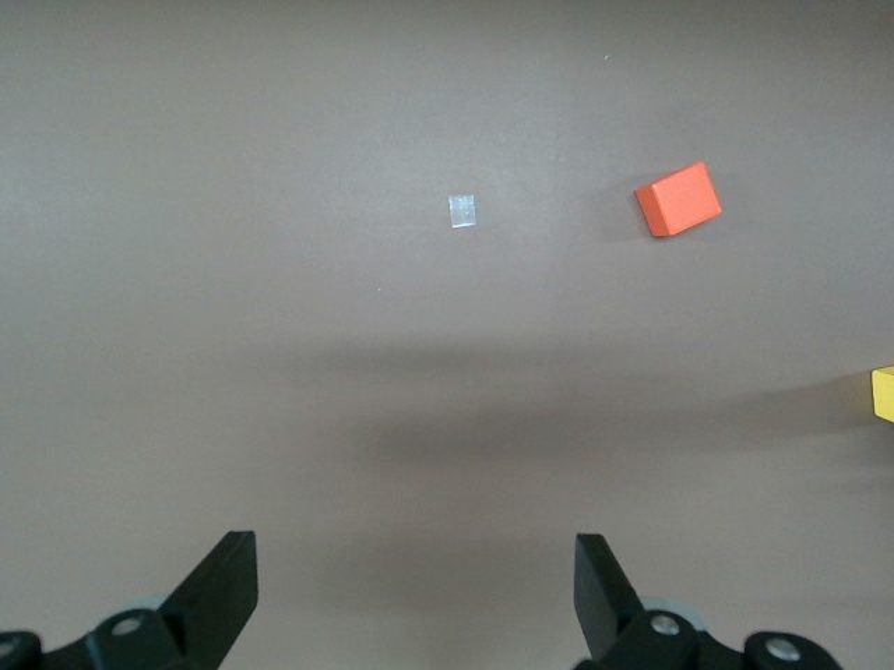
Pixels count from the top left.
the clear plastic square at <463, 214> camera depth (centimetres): 52.9
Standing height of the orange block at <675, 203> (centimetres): 4.9
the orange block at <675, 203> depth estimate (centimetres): 47.6
